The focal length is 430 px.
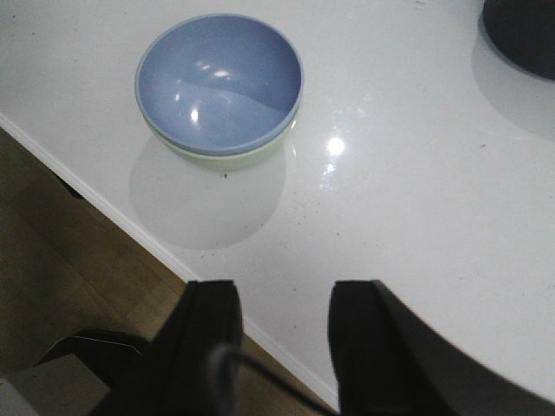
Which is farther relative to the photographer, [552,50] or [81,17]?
[81,17]

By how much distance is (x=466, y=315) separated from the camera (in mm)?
339

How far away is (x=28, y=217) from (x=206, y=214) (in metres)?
1.112

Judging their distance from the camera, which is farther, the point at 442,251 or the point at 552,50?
the point at 552,50

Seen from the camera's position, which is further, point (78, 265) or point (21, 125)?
point (78, 265)

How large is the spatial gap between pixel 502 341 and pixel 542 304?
0.156 feet

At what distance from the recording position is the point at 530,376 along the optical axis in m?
0.321

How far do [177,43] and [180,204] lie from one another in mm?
139

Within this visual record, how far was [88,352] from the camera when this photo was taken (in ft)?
3.209

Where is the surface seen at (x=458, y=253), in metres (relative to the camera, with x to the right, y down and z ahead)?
(0.154, 0.047, 0.361)

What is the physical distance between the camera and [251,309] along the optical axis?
1.110 ft

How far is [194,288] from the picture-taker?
0.109m

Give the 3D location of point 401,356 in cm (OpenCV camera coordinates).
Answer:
(2.4, 3.0, 8.2)

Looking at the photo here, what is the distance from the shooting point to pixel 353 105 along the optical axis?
42.5 centimetres

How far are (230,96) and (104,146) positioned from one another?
12.6cm

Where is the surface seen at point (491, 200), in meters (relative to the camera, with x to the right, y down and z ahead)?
(0.193, 0.002, 0.383)

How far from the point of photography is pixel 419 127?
41.5 centimetres

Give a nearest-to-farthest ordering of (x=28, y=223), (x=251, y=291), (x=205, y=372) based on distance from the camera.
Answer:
1. (x=205, y=372)
2. (x=251, y=291)
3. (x=28, y=223)

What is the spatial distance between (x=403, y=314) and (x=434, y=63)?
417mm

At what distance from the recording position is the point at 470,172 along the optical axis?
394 millimetres

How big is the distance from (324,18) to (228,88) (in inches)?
6.18

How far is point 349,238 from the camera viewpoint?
0.365 meters

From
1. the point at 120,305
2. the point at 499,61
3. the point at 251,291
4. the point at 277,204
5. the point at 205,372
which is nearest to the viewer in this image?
the point at 205,372
